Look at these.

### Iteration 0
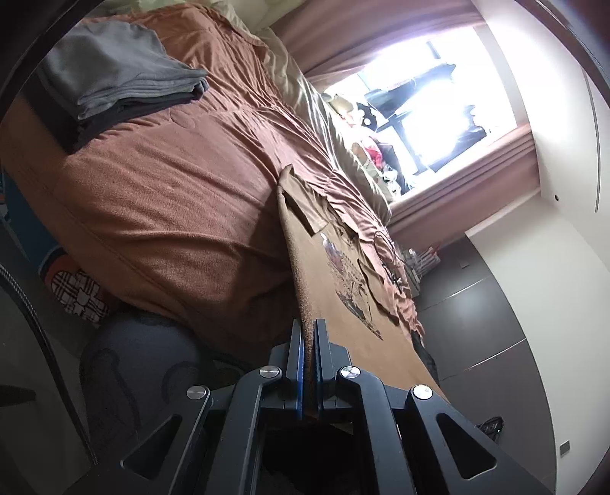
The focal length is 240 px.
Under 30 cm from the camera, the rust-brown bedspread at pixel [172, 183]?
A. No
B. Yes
B

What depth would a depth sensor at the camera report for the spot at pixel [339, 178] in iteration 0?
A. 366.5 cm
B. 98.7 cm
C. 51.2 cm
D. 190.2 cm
B


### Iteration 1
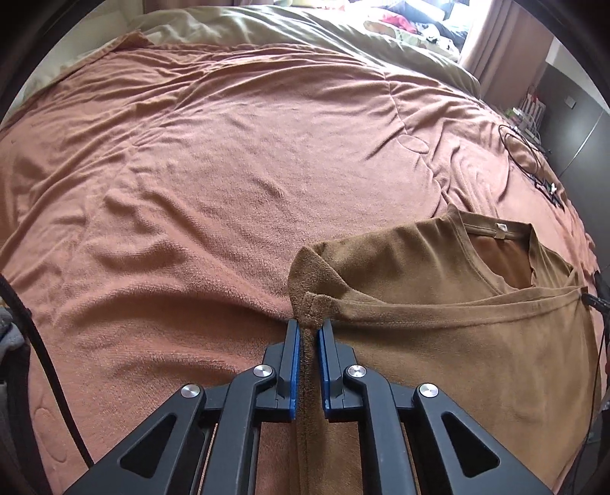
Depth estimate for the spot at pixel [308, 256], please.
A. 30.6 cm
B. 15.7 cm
B

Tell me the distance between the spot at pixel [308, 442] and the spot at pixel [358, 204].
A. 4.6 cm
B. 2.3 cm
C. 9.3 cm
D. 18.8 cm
D


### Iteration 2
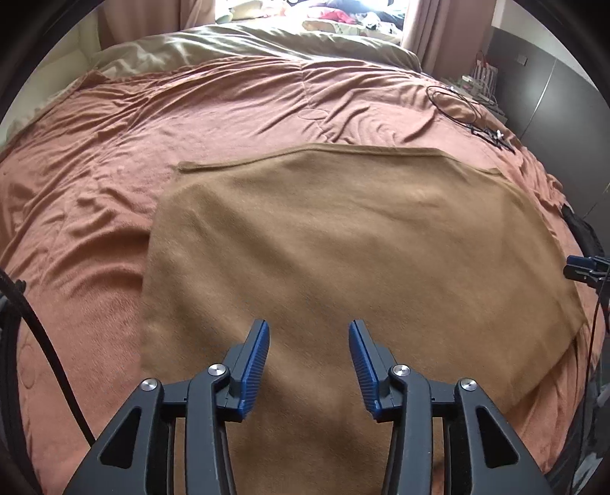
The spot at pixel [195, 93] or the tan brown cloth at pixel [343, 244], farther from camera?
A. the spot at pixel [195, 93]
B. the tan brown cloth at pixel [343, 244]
A

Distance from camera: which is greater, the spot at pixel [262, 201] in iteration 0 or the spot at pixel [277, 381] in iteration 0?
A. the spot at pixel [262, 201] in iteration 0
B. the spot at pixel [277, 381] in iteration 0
A

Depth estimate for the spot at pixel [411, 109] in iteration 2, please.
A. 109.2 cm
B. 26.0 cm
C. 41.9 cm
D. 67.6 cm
C

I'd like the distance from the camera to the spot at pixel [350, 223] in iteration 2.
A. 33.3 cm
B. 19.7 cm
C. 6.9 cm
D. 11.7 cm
B

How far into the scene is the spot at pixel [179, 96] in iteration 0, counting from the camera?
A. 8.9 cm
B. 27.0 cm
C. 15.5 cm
B

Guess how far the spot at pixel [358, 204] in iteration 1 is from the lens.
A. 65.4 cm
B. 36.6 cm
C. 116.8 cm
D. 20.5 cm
D

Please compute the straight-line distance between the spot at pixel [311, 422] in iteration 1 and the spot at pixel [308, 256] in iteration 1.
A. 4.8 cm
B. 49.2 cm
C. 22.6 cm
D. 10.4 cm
D

